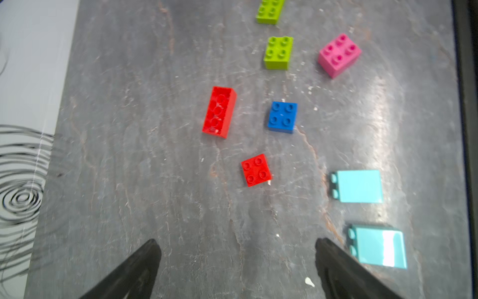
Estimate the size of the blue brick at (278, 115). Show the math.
Real size ≈ 3.3 cm
Edge pixels: (269, 114), (295, 119)
Size in the image = √((295 - 269)² + (119 - 114)²) = 26 px
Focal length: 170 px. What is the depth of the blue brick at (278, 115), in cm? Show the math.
Depth = focal length × real size / size in the image = 170 × 3.3 / 26 = 21.6 cm
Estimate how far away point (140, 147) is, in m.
0.303
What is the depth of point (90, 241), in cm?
31.4
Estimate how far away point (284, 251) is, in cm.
20.5
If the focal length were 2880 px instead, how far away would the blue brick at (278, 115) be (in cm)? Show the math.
Depth = focal length × real size / size in the image = 2880 × 3.3 / 26 = 365.5 cm
